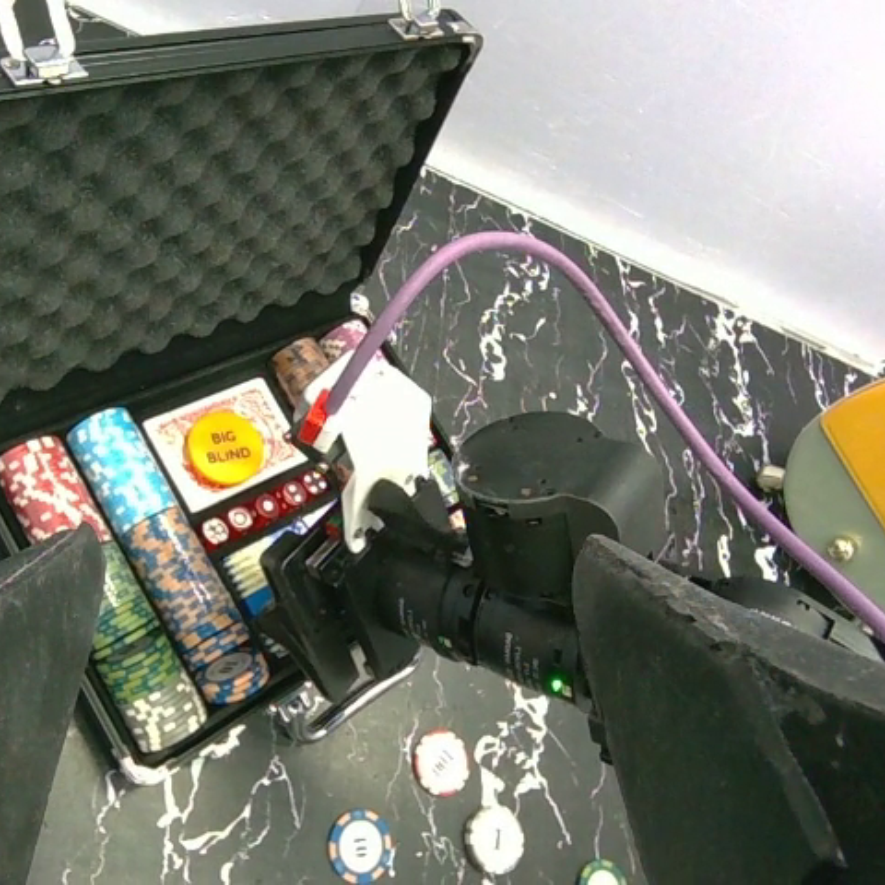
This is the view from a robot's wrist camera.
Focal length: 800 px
What is the remaining forward travel for the fingers to reach the loose chips? -> 92 mm
gripper has to go left to reach the loose chips? (Y/N) -> N
